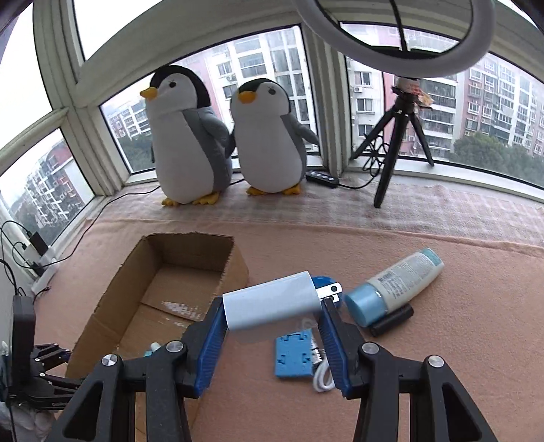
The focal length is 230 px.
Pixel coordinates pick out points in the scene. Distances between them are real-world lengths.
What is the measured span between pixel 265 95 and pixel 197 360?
359 millimetres

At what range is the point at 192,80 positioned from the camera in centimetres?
35.7

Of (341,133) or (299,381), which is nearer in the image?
(299,381)

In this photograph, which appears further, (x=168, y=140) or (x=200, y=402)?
(x=168, y=140)

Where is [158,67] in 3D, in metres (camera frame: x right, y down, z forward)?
(-0.259, -0.366, 0.396)

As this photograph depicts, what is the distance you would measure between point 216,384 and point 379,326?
17.9 cm

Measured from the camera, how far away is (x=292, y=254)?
310 millimetres

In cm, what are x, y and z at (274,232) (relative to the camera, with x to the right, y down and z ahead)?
(0.4, 1.8, 35.0)

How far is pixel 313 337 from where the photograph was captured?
0.210 m

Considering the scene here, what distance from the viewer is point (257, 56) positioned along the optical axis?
371 millimetres

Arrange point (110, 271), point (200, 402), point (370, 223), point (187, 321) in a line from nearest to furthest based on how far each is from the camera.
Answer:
point (200, 402), point (187, 321), point (370, 223), point (110, 271)

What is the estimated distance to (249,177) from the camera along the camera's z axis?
0.421 metres

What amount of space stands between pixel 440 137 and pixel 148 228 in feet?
2.121

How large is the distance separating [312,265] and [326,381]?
14.9 centimetres

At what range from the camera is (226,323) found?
0.338 feet

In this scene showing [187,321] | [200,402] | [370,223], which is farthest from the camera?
[370,223]

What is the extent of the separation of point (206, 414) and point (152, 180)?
0.636 meters

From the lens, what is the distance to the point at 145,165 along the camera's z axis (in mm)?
660

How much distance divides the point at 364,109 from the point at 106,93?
658 millimetres

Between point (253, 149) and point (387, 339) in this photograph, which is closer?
point (387, 339)

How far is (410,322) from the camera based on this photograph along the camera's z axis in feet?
0.653

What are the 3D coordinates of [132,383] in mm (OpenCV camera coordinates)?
(-50, 56, 54)

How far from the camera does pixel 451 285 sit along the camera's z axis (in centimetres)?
21.6
